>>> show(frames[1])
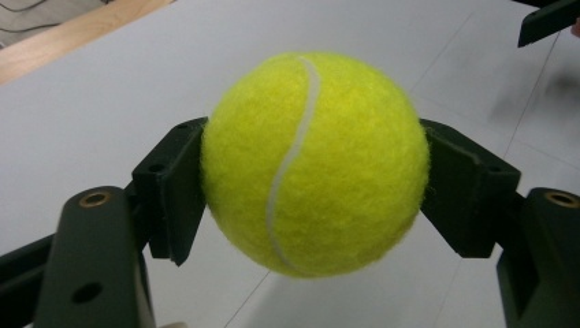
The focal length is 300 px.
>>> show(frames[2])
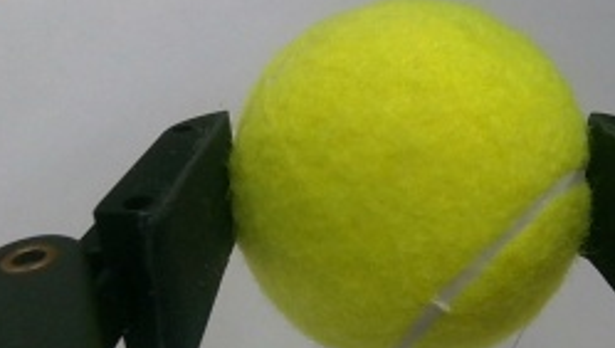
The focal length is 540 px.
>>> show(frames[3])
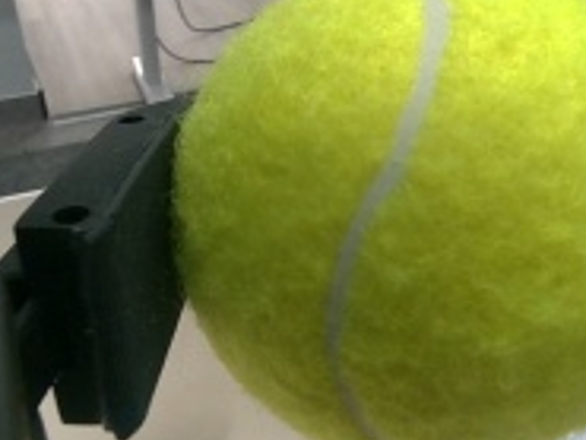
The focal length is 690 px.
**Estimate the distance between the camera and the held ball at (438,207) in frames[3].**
7.3 centimetres

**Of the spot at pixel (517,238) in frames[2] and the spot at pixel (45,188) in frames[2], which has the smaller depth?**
the spot at pixel (517,238) in frames[2]

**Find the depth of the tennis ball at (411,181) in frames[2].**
8.5 centimetres

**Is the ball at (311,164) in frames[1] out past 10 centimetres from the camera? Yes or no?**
no

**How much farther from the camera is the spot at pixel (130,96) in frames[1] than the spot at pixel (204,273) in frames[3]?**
16.5 centimetres

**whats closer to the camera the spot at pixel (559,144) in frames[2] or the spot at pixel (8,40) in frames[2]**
the spot at pixel (559,144) in frames[2]

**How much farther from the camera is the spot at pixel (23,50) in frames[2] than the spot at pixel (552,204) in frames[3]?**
18.3 centimetres

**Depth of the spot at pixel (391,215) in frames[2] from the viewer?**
8.6 centimetres

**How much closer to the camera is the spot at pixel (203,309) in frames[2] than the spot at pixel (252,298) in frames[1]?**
7.1 centimetres

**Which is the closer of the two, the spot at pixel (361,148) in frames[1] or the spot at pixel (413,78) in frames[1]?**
the spot at pixel (361,148) in frames[1]

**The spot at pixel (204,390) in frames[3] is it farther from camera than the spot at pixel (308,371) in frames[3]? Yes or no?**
yes

